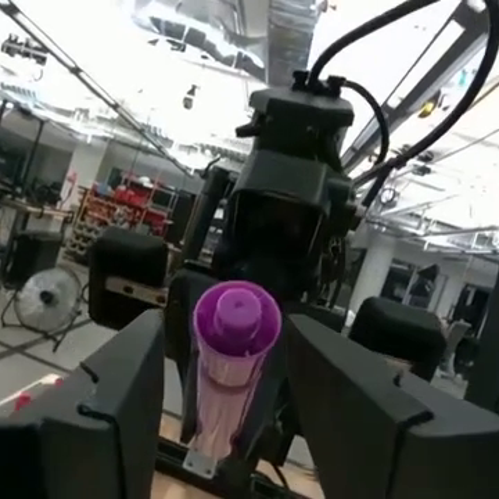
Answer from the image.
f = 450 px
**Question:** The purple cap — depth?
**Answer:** around 5 inches

